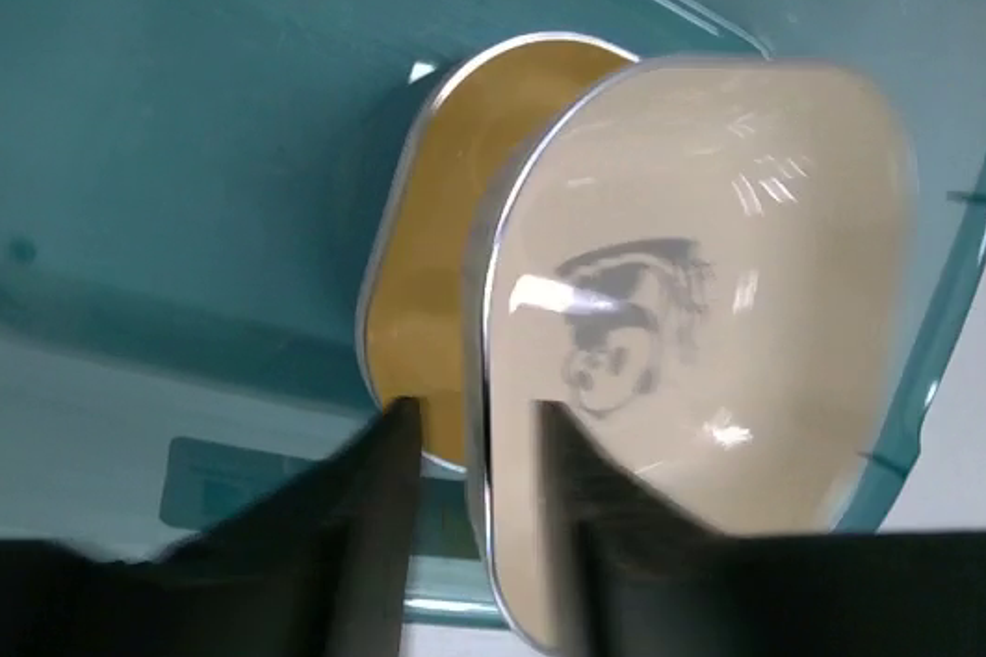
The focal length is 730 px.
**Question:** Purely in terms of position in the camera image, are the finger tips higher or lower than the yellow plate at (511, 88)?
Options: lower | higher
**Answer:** lower

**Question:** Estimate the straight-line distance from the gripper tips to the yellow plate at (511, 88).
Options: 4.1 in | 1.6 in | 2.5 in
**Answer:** 4.1 in

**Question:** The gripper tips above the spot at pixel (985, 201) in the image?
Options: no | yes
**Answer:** no

